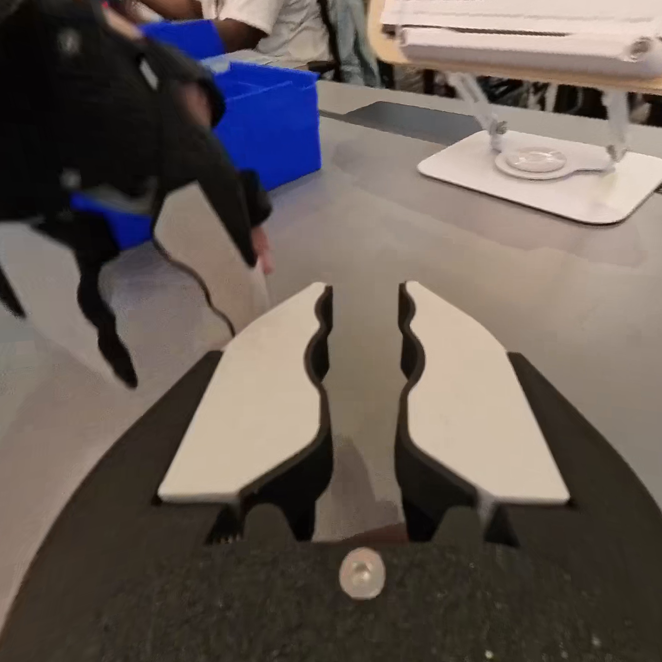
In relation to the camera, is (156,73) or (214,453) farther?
(156,73)

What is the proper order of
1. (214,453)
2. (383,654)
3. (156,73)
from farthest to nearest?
(156,73)
(214,453)
(383,654)

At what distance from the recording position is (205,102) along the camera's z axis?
0.17m

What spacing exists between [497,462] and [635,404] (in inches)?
7.08

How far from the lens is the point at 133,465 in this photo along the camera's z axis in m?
0.07

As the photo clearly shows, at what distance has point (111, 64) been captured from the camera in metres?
0.12

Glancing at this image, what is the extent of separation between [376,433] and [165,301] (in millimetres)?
211

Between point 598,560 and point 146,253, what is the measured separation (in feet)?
1.33

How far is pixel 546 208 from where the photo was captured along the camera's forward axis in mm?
322

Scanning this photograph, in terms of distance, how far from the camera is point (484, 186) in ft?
1.21

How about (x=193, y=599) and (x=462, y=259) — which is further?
(x=462, y=259)

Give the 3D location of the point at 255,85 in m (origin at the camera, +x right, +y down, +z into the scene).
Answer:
(-0.097, -0.336, 0.509)

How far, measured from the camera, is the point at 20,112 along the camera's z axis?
0.412ft

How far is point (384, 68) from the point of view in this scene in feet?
4.43

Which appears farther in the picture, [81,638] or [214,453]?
[214,453]

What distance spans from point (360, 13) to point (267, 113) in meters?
1.13

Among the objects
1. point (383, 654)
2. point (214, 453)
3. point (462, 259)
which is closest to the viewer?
point (383, 654)

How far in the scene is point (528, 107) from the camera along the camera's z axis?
1730 millimetres

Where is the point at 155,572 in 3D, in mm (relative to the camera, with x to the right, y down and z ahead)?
(-24, 34, 57)

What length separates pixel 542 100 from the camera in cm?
169.1

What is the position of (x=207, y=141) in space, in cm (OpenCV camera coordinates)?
(-4.3, -6.9, 13.8)

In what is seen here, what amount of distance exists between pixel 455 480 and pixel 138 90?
147 millimetres

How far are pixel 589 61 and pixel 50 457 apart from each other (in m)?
0.40
